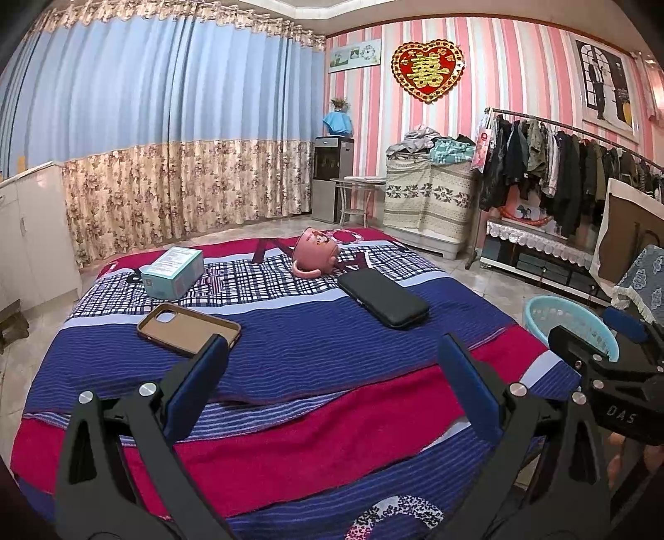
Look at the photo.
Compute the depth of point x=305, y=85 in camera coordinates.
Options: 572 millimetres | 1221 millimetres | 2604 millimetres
2604 millimetres
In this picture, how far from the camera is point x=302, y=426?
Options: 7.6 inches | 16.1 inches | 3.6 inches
7.6 inches
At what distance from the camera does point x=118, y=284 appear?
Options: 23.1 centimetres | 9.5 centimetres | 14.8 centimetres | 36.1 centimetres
36.1 centimetres
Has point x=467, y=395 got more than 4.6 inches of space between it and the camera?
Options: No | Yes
No
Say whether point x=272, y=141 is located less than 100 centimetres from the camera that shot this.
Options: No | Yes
No
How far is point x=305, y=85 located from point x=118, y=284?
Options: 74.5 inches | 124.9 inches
124.9 inches
